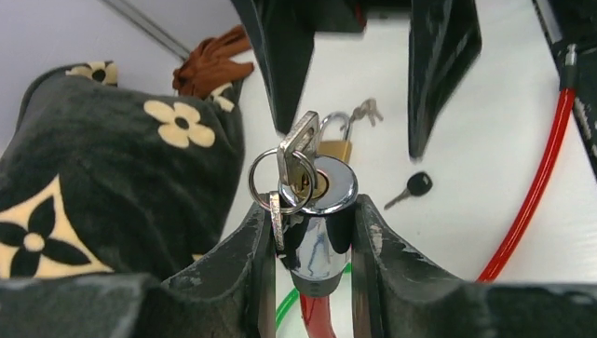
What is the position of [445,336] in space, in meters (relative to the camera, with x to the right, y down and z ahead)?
(0.016, 0.018, 0.044)

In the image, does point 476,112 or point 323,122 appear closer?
point 476,112

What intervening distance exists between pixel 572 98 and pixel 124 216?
0.523 meters

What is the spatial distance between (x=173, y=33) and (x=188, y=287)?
97.3 cm

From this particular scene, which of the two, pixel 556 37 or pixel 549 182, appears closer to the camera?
pixel 549 182

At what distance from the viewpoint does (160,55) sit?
940mm

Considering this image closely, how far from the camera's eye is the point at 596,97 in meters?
0.372

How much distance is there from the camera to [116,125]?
0.565 meters

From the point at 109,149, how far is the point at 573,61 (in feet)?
1.838

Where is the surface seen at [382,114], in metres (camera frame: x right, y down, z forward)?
(0.112, -0.072, 0.527)

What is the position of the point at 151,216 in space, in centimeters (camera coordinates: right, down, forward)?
(-19.0, 6.1, 53.7)

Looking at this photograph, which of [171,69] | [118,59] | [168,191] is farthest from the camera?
[171,69]

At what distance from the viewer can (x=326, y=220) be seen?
0.399 ft

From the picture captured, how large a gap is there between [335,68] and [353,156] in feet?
0.559

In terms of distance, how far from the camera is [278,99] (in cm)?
25.5

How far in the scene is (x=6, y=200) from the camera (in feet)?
1.639

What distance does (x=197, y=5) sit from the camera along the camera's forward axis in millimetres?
867

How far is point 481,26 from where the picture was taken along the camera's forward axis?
1.599 ft

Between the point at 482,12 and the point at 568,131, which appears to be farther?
the point at 482,12

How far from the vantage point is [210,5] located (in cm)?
86.5

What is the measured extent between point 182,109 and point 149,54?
1.151 ft

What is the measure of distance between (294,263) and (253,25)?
156 millimetres

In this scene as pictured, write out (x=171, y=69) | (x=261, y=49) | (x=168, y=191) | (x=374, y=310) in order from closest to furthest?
(x=374, y=310) < (x=261, y=49) < (x=168, y=191) < (x=171, y=69)
